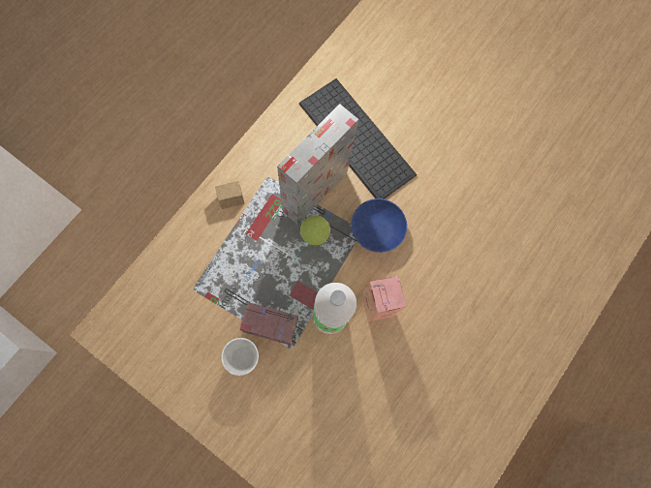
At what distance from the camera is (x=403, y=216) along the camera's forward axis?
4.572 ft

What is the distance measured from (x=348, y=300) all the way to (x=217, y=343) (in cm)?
41.2

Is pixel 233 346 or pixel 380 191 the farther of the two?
pixel 380 191

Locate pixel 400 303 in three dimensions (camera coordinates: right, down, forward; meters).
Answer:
(0.166, 0.132, 1.203)

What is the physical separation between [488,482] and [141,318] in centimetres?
92.7

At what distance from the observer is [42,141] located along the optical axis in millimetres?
2416

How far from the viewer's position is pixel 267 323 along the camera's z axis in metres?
1.28

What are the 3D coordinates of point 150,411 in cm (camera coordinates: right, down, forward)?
(-69.4, 66.3, 215.5)

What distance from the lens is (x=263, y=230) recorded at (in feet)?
4.65

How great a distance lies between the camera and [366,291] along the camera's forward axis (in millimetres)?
1292

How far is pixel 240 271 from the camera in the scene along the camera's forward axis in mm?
1388

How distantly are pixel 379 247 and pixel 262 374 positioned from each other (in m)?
0.43

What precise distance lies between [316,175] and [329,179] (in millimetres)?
141

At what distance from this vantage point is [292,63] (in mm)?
2566

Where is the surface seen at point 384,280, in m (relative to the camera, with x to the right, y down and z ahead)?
(0.131, 0.081, 1.214)

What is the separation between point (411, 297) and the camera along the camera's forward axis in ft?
4.56

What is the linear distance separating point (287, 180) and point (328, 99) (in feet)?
1.44

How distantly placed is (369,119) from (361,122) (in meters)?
0.02

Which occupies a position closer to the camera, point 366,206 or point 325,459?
point 325,459

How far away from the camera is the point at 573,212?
1.47 meters
